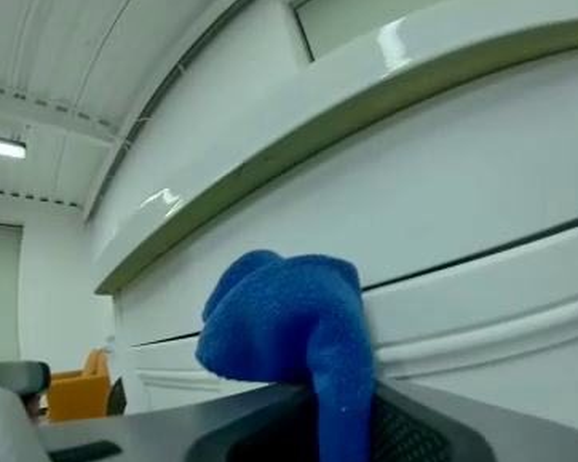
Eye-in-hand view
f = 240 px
depth of the surface at (233,384)
7.0 inches

Give me the direct distance from the blue cloth at (307,354) to the surface at (407,422).
1.7 inches

how far away is the door panel at (551,320) from the camera in this shot
2.4 inches

Give me the range from the camera to the blue cloth at (307,354).
3.4 inches

